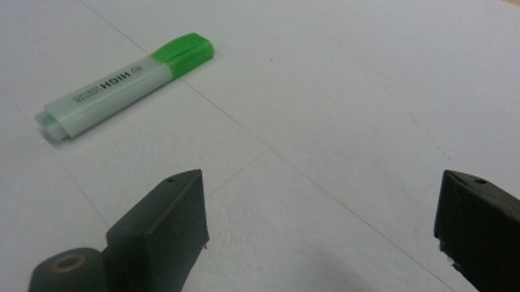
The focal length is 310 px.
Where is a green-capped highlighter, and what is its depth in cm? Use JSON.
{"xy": [79, 110], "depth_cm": 18.1}
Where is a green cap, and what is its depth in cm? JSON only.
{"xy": [187, 51], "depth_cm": 22.0}
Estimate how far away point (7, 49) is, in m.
0.238
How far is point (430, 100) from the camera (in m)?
0.218
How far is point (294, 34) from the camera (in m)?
0.261
